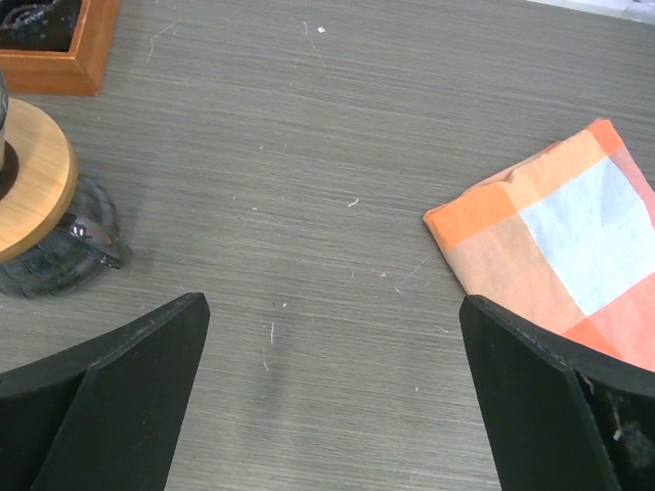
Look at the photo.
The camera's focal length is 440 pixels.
[request] I need to line up with the wooden collar located at <3, 205>. How far sideways? Answer in a sentence.
[reply] The left/right gap between the gripper fingers and the wooden collar located at <3, 205> measures 20 cm left.
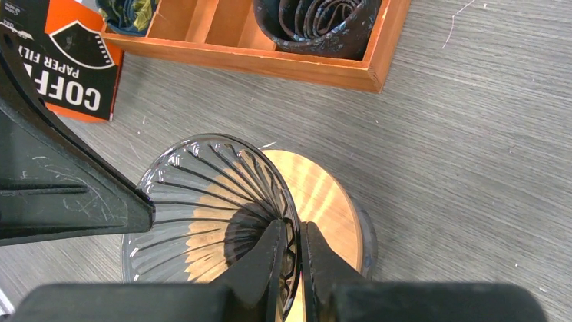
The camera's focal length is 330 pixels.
[request] I need to line up with the paper-filter box located at <61, 64>. How far sideways? Answer in a sentence.
[reply] The left/right gap between the gripper fingers and the paper-filter box located at <61, 64> measures 28 cm left.
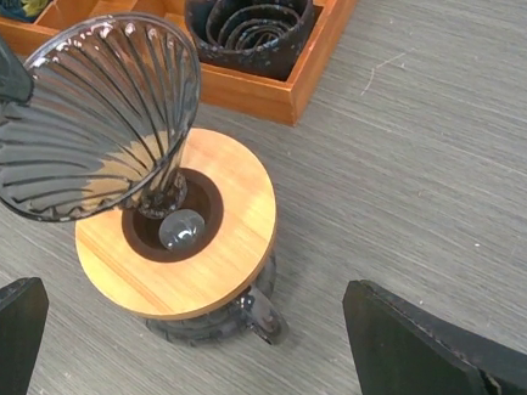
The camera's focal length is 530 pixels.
[request] I need to line up with the orange compartment tray located at <325, 39>. How far sideways? Answer in a sentence.
[reply] The left/right gap between the gripper fingers and the orange compartment tray located at <325, 39> measures 11 cm right.
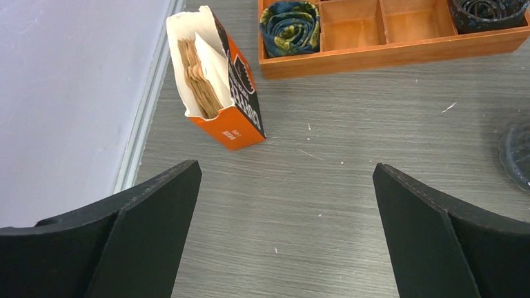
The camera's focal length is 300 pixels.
[request] I need to line up with the orange filter box located at <218, 81>. How far sideways? Answer in a sentence.
[reply] The left/right gap between the gripper fingers and the orange filter box located at <218, 81> measures 7 cm left.
